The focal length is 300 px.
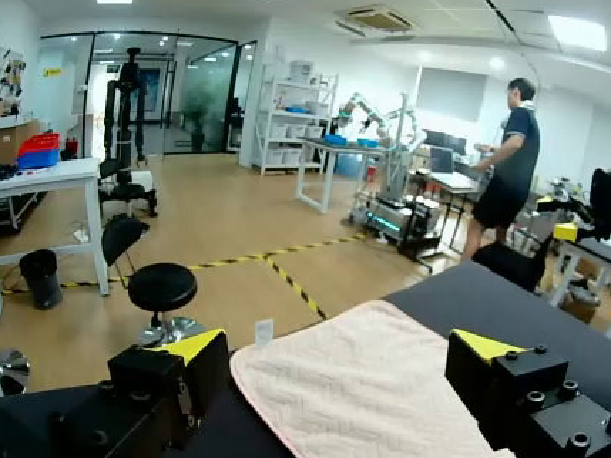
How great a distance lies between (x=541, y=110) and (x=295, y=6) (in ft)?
11.905

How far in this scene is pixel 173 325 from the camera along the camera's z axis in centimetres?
121.8

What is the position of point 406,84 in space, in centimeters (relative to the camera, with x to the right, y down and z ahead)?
(167.2, -245.4, 448.1)

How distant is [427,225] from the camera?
2.489 m

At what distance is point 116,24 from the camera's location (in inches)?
111.77

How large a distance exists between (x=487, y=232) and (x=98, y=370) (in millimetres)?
2378

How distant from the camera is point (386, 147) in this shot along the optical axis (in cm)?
280.1

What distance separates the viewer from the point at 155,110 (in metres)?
3.840

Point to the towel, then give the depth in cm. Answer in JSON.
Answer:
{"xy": [393, 430], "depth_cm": 30.3}

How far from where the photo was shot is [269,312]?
1.562 metres

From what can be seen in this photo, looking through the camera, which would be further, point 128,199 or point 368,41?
point 368,41

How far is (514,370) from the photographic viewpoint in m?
0.059

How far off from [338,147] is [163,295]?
2.281 meters

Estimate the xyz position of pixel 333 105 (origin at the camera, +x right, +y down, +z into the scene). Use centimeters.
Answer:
(39.2, -179.4, 412.7)

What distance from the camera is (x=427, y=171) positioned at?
2175 millimetres

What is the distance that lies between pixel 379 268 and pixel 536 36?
9.277 ft

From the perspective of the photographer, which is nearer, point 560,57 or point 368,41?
point 560,57

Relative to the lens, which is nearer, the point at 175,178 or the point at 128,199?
the point at 128,199
